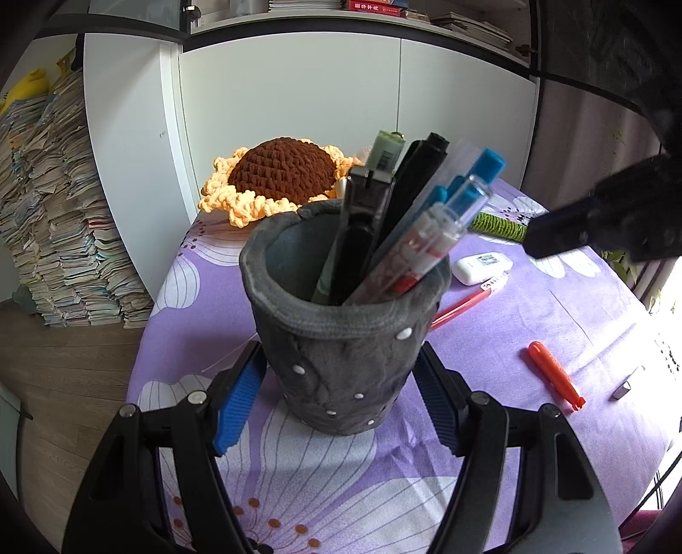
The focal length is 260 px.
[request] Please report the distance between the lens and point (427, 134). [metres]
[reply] Approx. 0.604 metres
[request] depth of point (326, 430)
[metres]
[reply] Approx. 0.117 metres
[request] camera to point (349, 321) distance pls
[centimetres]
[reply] Approx. 6.3 centimetres
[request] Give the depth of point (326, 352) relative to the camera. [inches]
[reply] Approx. 2.7 inches
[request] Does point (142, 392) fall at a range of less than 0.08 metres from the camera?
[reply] No
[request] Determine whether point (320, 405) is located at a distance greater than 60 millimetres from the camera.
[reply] Yes
